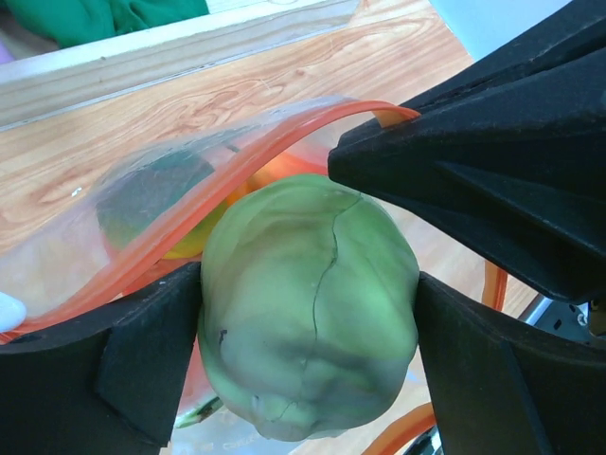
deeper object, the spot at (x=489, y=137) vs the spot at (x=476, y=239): the spot at (x=476, y=239)
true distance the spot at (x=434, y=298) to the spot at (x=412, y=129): 5.8 centimeters
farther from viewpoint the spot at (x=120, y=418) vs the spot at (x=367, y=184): the spot at (x=367, y=184)
